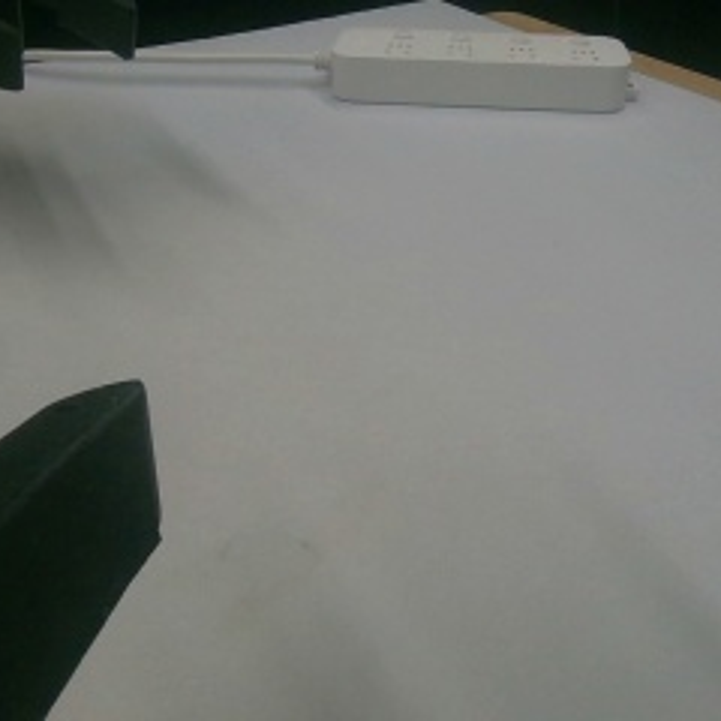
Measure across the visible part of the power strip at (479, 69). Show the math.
Physical size ≈ 19.4 cm
Edge pixels: (331, 63), (625, 75)
Size in the image = √((625 - 331)² + (75 - 63)²) = 294 px
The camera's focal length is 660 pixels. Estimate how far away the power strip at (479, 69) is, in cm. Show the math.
Depth = focal length × physical size / size in the image = 660 × 19.4 / 294 = 43.6 cm
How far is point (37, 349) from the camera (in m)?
0.253
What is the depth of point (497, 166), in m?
0.379
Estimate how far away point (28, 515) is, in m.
0.061
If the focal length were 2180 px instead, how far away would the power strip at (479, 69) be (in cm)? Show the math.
Depth = focal length × physical size / size in the image = 2180 × 19.4 / 294 = 143.9 cm
